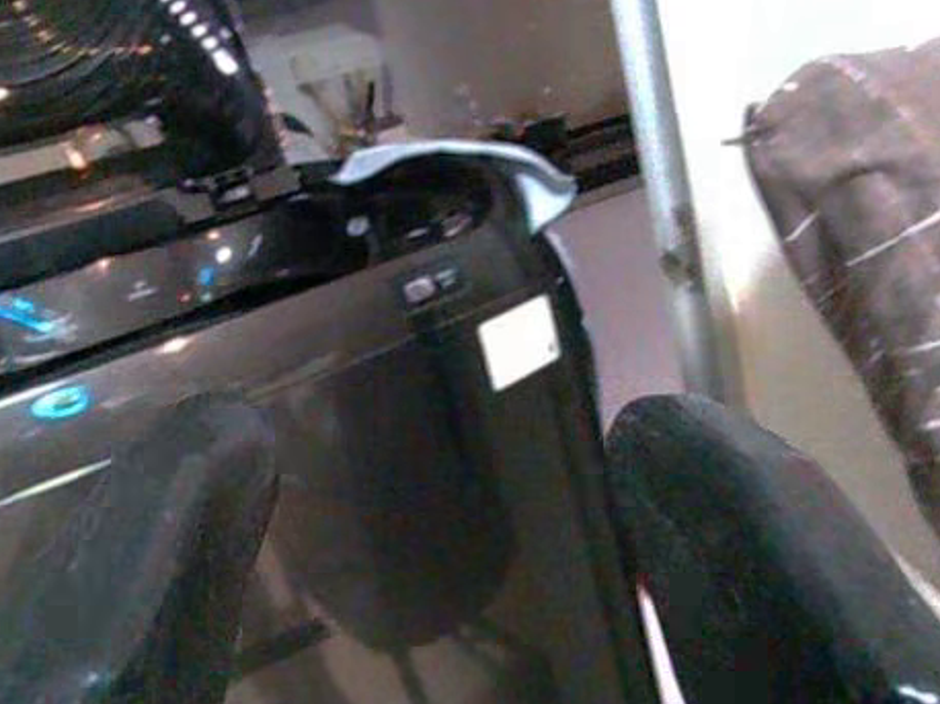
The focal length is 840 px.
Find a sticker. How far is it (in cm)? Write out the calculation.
Pixel: (522, 343)
Edge pixels: (505, 312), (535, 372)
Size in pixels = √((535 − 505)² + (372 − 312)²) = 67 px
Actual size ≈ 4.1 cm
Depth = focal length × actual size / size in pixels = 840 × 4.1 / 67 = 51.4 cm
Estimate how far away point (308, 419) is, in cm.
45.0
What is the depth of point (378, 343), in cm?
46.5
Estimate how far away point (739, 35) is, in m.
0.46
